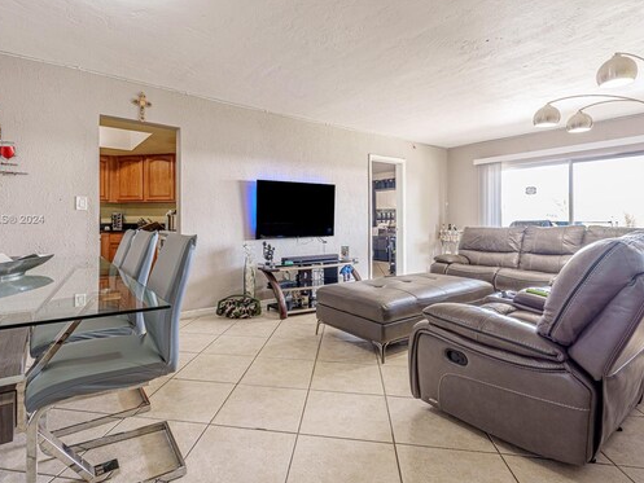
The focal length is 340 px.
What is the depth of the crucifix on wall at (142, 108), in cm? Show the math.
Edges: (136, 95), (145, 121)
Real size ≈ 27.3 cm
Size in the image = √((145 − 136)² + (121 − 95)²) = 28 px
Distance = focal length × real size / size in the image = 340 × 27.3 / 28 = 331.5 cm
